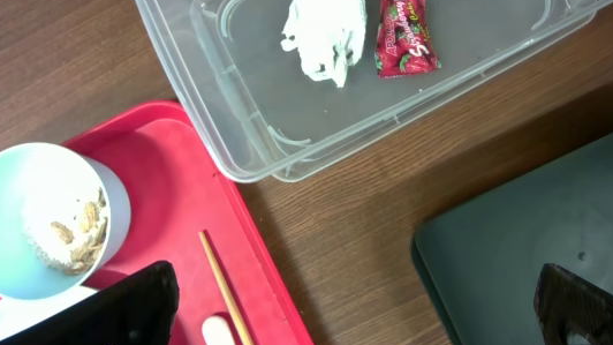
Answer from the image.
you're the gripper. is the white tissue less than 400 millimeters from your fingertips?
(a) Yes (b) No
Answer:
a
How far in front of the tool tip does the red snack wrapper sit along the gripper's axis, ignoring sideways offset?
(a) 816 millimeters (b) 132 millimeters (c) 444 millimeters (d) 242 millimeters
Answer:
d
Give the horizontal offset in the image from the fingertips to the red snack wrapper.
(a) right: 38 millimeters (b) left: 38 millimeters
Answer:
a
